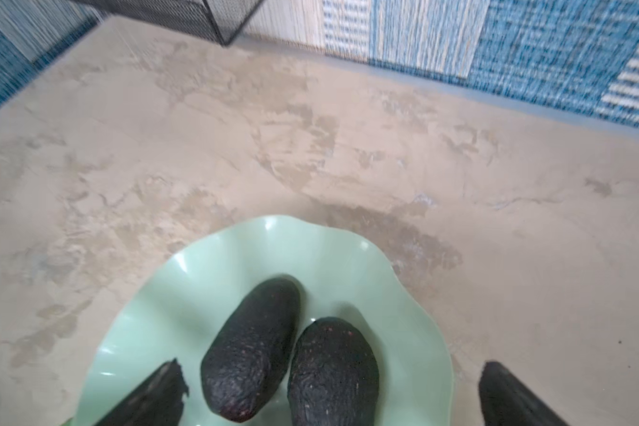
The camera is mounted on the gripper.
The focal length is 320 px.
[request] If one sentence says the mint-green fruit bowl at (170, 322) is not left of centre and another says the mint-green fruit bowl at (170, 322) is not right of centre, which sentence is correct, the second or the first?
[reply] the second
[request] If this photo were mirrored side-to-side, on which side of centre would the mint-green fruit bowl at (170, 322) be: left or right?
[reply] right
